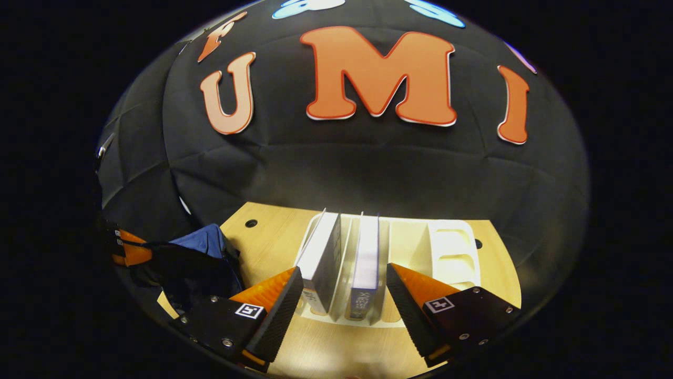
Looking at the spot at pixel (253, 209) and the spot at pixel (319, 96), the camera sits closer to the spot at pixel (319, 96).
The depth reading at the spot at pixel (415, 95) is 307 millimetres.
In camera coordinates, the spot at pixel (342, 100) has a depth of 353 millimetres.
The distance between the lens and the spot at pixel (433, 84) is 275 millimetres.
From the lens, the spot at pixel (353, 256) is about 425 millimetres away.
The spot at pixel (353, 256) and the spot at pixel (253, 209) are 506 millimetres apart.
